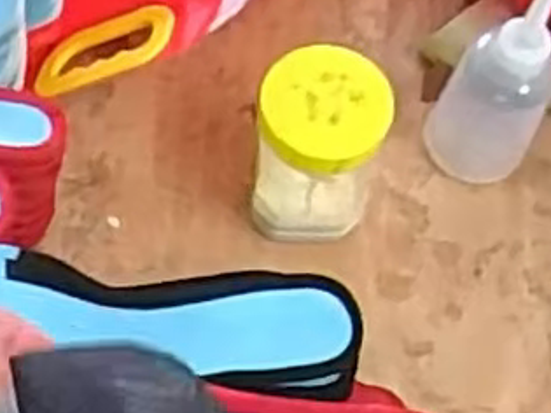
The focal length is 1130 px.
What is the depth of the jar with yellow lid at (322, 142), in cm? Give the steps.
Edge pixels: (322, 44), (322, 241)
True size ≈ 11.4 cm
Size in pixels = 241 - 44 = 197 px
Depth = focal length * true size / size in pixels = 1130 * 11.4 / 197 = 65.4 cm
